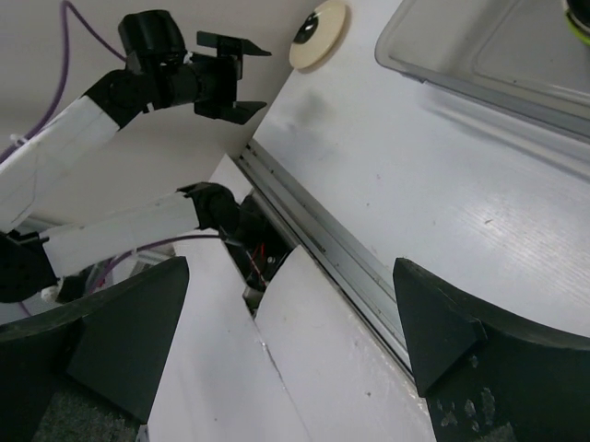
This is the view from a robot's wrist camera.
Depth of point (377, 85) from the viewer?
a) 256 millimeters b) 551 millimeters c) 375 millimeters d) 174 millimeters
b)
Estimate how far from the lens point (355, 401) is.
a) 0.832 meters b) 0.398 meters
b)
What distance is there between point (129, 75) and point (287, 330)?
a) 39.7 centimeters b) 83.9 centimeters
a)
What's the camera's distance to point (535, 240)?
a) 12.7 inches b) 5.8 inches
a)
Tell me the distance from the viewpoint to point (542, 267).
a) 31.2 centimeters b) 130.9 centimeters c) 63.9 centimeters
a)
